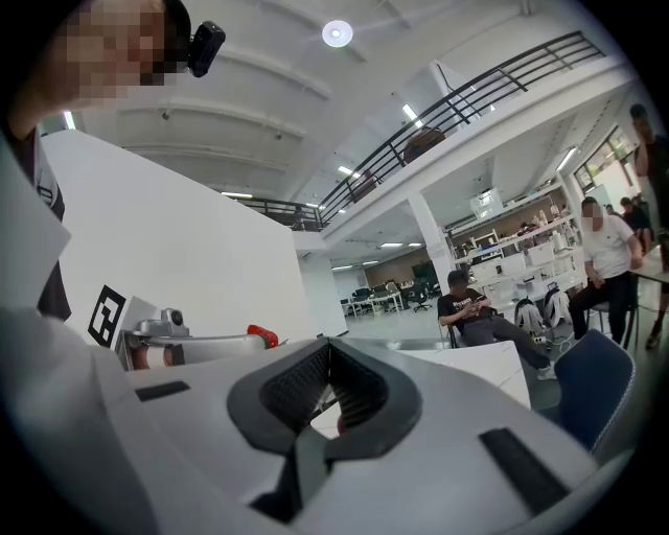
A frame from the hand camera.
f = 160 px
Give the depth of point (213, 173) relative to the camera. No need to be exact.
~410 centimetres
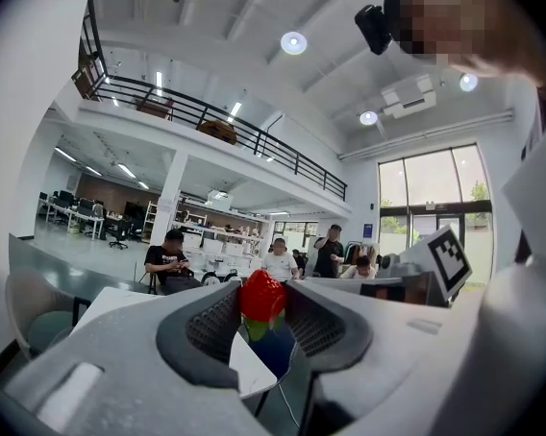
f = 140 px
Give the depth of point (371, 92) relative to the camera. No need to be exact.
~302 centimetres
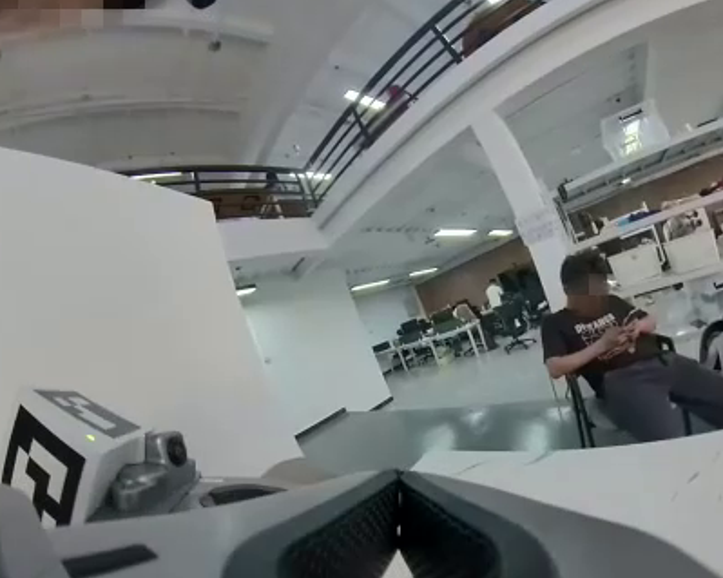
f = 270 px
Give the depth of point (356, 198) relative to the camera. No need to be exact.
~306 centimetres
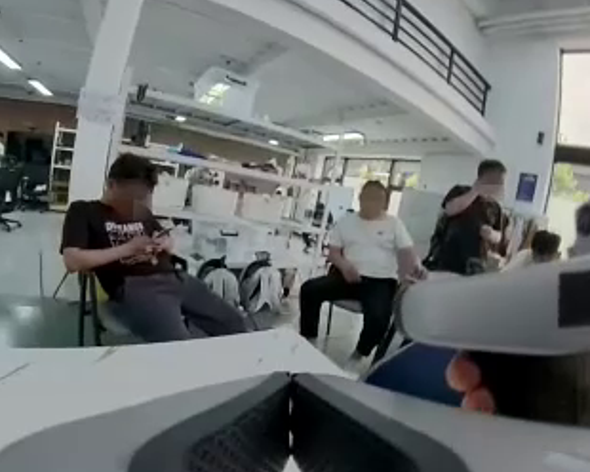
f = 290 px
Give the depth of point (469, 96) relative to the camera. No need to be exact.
~403 centimetres
